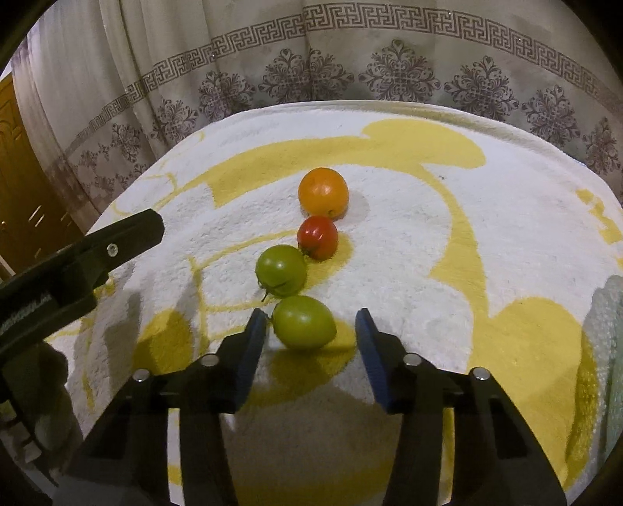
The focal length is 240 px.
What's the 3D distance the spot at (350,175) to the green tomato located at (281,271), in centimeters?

11.8

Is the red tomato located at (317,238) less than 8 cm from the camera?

no

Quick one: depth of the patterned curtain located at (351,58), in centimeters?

29.1

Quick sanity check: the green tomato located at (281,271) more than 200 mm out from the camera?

no

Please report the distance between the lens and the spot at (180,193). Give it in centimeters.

23.4

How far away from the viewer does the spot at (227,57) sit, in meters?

0.336

